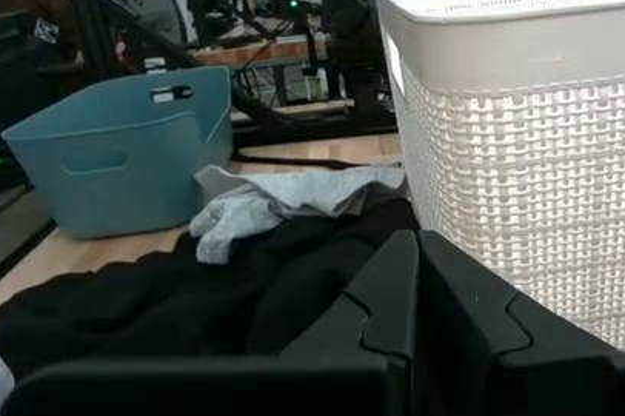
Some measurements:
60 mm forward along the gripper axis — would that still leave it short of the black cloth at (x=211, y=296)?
yes
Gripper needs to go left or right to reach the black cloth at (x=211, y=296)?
left
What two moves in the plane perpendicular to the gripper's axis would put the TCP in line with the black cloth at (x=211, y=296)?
left: 101 mm, down: 101 mm
